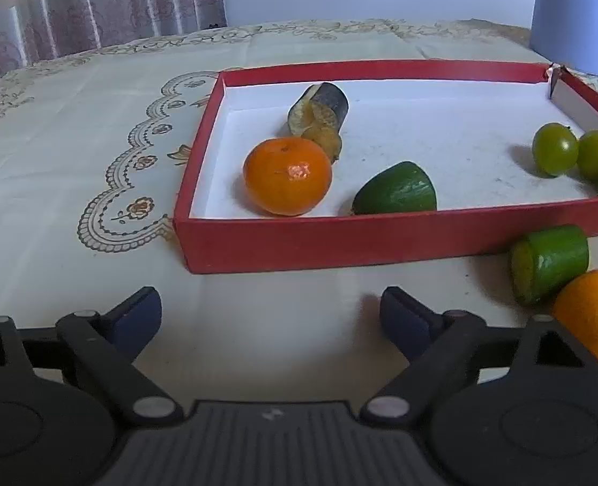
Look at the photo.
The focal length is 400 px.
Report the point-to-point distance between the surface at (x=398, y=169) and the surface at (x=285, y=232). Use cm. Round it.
6 centimetres
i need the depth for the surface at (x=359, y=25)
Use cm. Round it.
52 centimetres
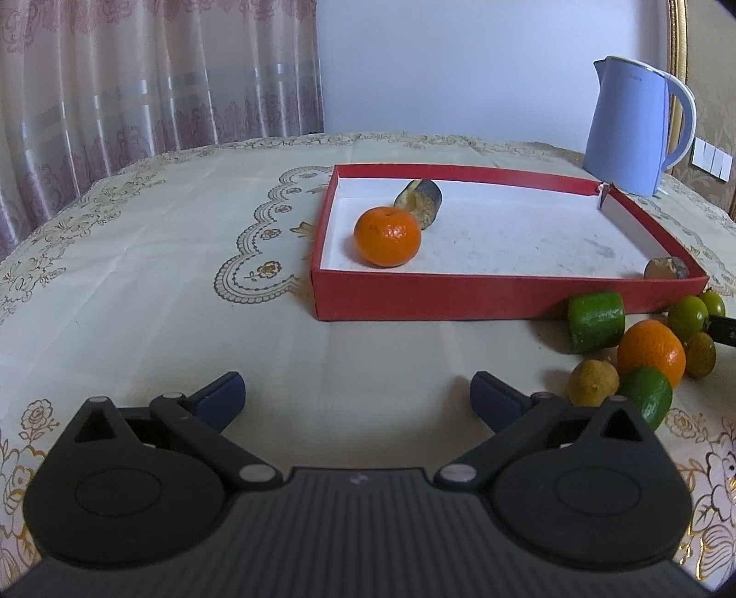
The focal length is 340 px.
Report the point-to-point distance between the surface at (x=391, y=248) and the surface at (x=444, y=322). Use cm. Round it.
6 centimetres
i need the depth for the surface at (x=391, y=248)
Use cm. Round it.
21 centimetres
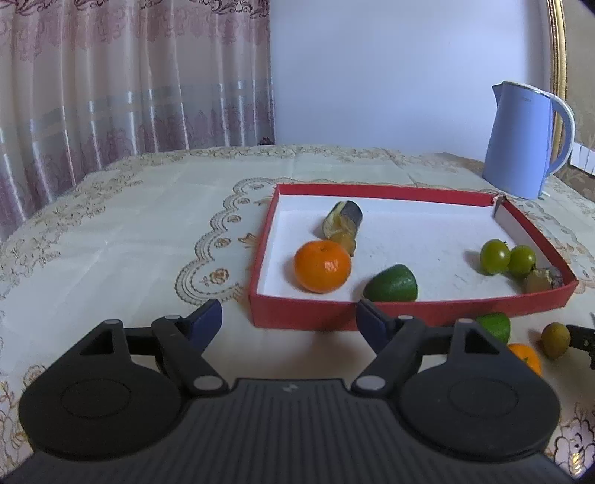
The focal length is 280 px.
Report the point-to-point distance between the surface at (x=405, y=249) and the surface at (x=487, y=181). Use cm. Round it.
38 centimetres
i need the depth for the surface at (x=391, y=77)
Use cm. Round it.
93 centimetres
